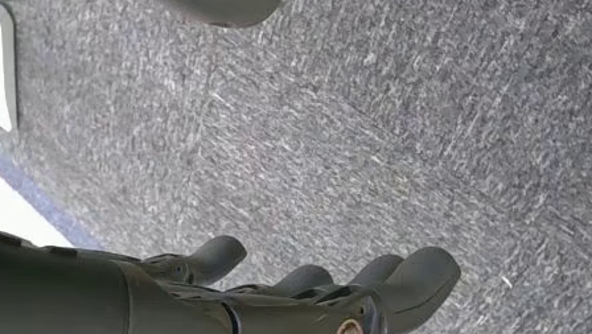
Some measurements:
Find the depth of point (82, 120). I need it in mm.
1213
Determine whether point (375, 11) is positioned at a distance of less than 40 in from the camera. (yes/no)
yes
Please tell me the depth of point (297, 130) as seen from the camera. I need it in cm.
86.3
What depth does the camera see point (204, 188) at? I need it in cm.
105.8
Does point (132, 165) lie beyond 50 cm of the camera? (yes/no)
yes
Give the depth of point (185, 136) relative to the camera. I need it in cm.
103.0
